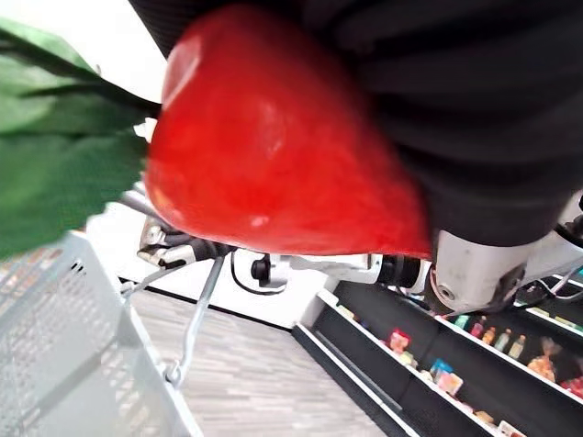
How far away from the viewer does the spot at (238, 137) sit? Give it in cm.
6.5 centimeters.
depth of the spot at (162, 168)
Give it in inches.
2.7 inches.
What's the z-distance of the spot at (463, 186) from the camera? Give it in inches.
2.4 inches.
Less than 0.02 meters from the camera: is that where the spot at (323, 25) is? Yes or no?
No.
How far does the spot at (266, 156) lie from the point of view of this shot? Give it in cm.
6.5 centimeters.
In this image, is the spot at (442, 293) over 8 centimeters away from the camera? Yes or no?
Yes.
